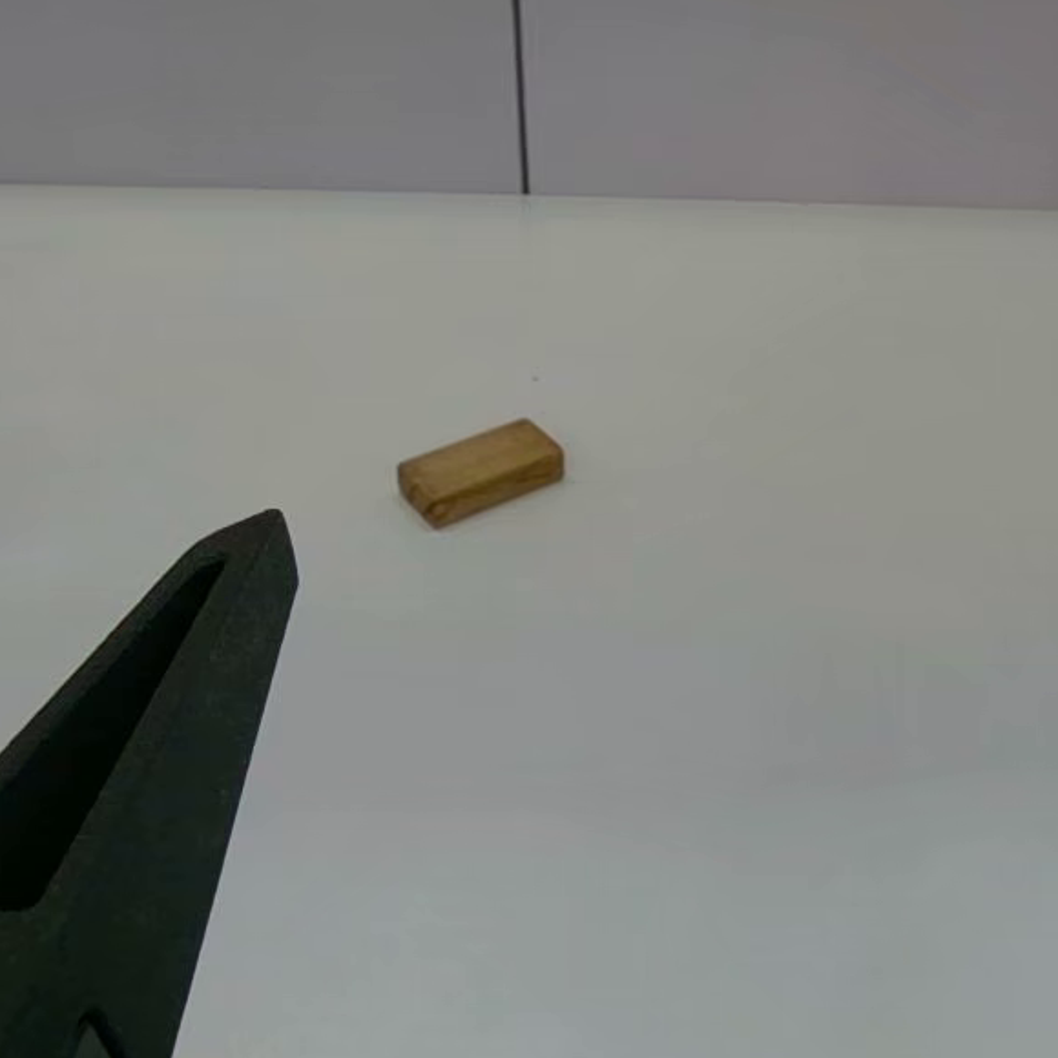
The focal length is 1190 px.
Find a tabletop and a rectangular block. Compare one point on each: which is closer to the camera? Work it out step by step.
Tabletop: pixel (741, 876), depth ≈ 37.1 cm
Rectangular block: pixel (482, 471), depth ≈ 48.9 cm
Depths: 37.1 < 48.9
Closer to the camera: tabletop
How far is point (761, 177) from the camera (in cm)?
68.4
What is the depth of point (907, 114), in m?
0.654
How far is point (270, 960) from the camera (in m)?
0.349
